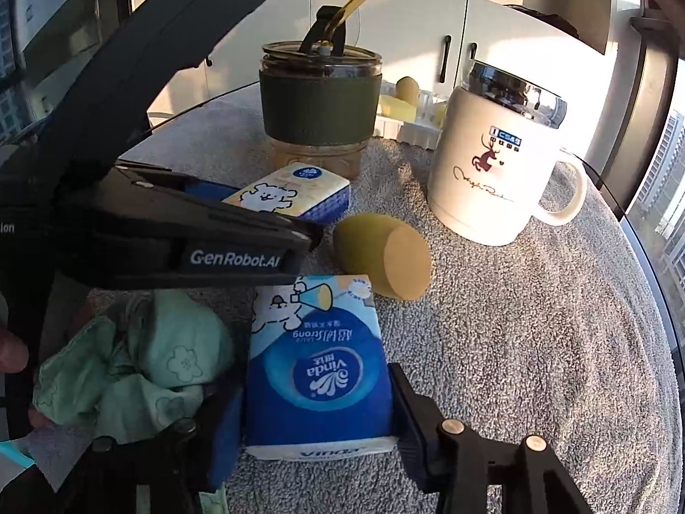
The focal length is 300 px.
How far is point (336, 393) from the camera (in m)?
0.093
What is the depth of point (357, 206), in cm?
20.3
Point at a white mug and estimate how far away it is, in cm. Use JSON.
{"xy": [498, 151], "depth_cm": 13.6}
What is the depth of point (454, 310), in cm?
15.2
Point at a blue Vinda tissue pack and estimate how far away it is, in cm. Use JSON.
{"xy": [318, 376], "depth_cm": 9.7}
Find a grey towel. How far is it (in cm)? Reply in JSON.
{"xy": [541, 333], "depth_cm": 14.1}
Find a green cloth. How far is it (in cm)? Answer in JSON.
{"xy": [135, 372], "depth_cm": 9.6}
